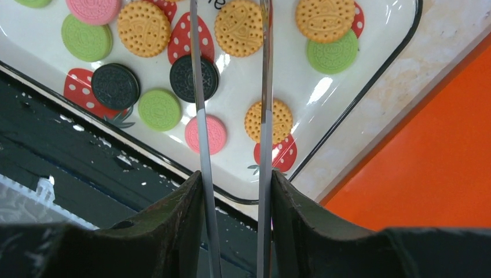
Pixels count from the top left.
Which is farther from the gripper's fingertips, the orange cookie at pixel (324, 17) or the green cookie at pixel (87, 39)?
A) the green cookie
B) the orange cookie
A
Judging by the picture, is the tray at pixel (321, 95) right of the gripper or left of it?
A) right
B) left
A
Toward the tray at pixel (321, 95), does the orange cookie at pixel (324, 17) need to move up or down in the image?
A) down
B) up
A
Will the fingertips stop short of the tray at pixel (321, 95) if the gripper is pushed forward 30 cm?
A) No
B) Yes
A
